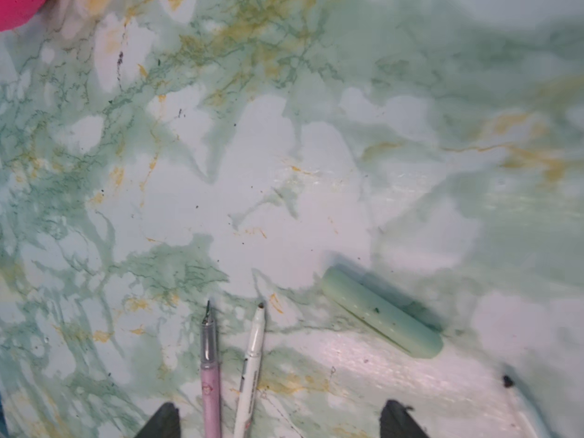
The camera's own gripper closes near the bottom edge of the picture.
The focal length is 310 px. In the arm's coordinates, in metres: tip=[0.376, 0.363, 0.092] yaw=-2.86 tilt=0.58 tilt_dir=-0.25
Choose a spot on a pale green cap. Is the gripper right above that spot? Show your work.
Pale green cap: at (381, 318)
Where the gripper would land: (347, 319)
Gap right in the image: about 0.018 m
Gap up in the image: about 0.007 m
Image right, in the arm's axes = (cos(yaw), sin(yaw)) = (cos(-2.86), sin(-2.86)) = (-0.961, -0.278)
Image up, in the arm's axes = (-sin(yaw), cos(yaw)) = (0.278, -0.961)
Move = gap right * image right + gap up * image up = 0.018 * (-0.961, -0.278) + 0.007 * (0.278, -0.961) = (-0.015, -0.012) m
New position = tip + move = (0.376, 0.363) + (-0.015, -0.012) = (0.361, 0.351) m
Distance to move = sqrt((-0.015)^2 + (-0.012)^2) = 0.019 m
Lined up (within 0.02 m)? 0.019 < 0.02, so yes
